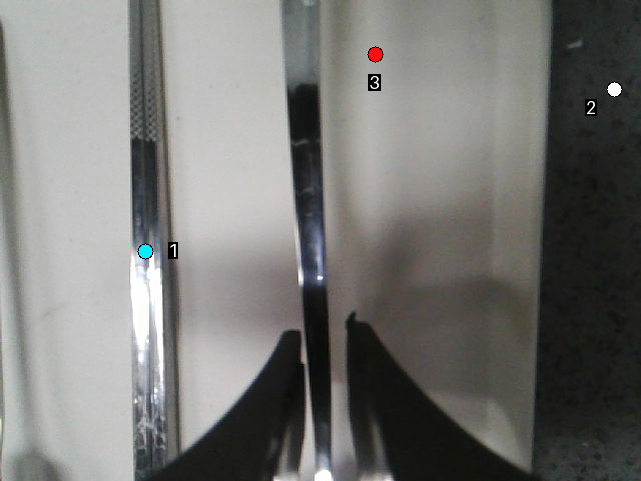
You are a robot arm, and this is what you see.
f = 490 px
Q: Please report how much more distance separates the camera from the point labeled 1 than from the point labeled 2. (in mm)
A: 27 mm.
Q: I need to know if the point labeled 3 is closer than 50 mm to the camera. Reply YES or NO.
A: NO.
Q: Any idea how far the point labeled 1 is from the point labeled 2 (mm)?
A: 126 mm.
